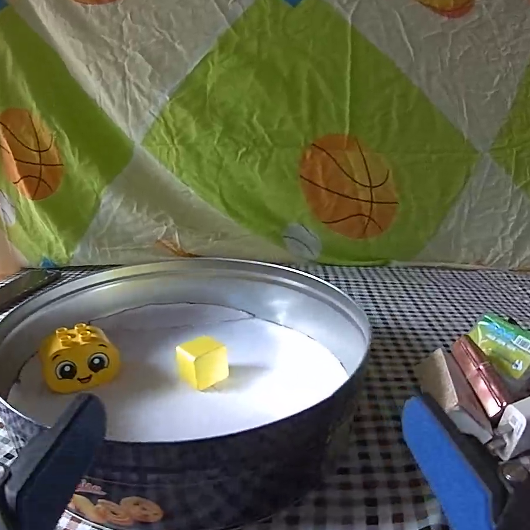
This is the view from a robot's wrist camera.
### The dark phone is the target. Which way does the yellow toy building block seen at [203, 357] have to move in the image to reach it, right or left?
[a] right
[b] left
b

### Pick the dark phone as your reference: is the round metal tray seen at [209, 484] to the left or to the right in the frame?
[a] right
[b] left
a

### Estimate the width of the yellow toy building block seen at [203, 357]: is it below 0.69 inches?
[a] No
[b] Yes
a

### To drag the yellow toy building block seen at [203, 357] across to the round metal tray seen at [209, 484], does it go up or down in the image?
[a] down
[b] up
a

